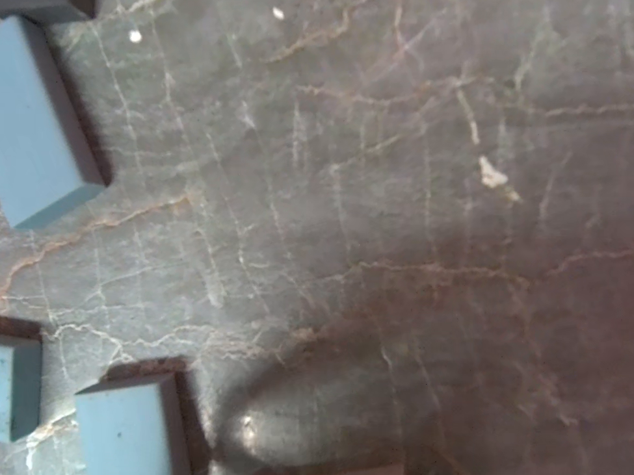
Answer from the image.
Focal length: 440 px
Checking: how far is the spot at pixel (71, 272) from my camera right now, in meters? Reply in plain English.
Looking through the camera, the spot at pixel (71, 272) is about 0.12 m away.
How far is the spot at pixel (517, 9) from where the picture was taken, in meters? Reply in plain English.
The spot at pixel (517, 9) appears at a camera distance of 0.10 m.
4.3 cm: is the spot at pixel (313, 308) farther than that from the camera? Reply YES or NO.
YES
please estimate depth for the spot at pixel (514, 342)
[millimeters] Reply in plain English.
The spot at pixel (514, 342) sits 99 mm from the camera.
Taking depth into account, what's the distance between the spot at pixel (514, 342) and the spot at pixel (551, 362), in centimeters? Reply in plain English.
The segment joining the spot at pixel (514, 342) and the spot at pixel (551, 362) has a length of 1 cm.
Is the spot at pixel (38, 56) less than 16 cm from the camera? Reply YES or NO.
YES
